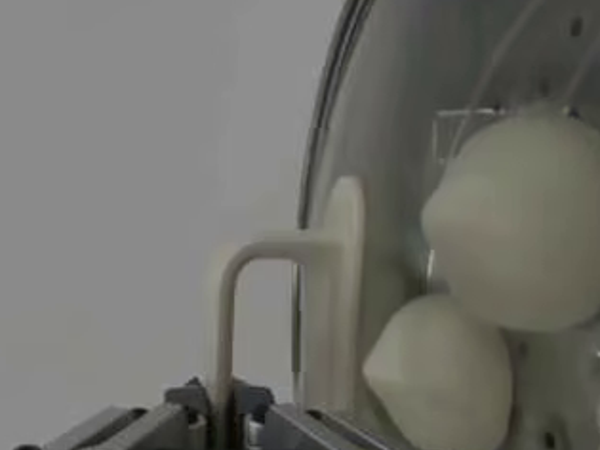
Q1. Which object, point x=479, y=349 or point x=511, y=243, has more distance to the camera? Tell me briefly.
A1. Point x=479, y=349.

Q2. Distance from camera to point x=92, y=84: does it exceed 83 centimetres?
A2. No

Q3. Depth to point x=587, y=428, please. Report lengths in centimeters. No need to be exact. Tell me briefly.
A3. That's 25 centimetres.

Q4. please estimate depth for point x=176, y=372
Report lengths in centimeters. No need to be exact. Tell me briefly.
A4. 49 centimetres or so.

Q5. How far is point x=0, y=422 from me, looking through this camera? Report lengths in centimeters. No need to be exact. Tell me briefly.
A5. Maybe 46 centimetres.

